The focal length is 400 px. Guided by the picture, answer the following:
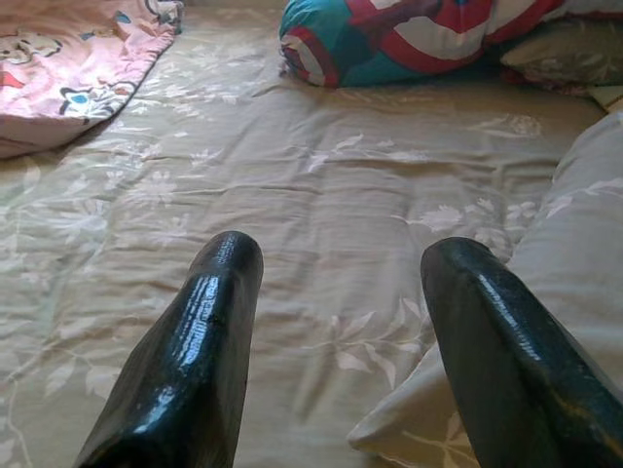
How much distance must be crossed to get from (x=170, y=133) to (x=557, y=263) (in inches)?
25.50

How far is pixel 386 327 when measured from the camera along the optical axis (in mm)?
425

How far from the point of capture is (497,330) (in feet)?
0.221

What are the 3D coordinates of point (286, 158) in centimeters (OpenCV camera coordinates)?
(-4.4, -13.2, 67.3)

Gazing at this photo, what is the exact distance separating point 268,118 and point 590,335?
0.636 m

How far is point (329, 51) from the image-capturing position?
0.790m

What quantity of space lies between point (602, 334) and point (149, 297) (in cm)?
43.8

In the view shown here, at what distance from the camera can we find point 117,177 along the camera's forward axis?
624 mm

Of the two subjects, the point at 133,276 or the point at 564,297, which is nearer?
the point at 564,297

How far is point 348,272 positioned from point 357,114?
1.354 ft

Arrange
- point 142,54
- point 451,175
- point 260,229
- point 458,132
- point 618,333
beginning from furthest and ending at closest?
point 142,54 → point 458,132 → point 451,175 → point 260,229 → point 618,333

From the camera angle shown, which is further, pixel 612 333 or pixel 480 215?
pixel 480 215

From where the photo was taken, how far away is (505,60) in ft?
2.556

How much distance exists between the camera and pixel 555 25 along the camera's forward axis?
73.7 cm

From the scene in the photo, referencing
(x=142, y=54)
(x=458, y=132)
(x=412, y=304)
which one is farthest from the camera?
(x=142, y=54)

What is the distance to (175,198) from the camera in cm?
59.1

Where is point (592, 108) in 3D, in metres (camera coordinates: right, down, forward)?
(0.575, -0.261, 0.795)

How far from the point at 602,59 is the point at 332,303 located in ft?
2.481

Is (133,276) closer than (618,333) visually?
No

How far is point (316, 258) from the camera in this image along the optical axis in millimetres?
506

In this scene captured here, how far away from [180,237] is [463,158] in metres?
0.482

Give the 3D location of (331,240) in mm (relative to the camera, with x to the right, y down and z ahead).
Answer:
(26, 6, 534)

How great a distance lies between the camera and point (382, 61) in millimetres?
800
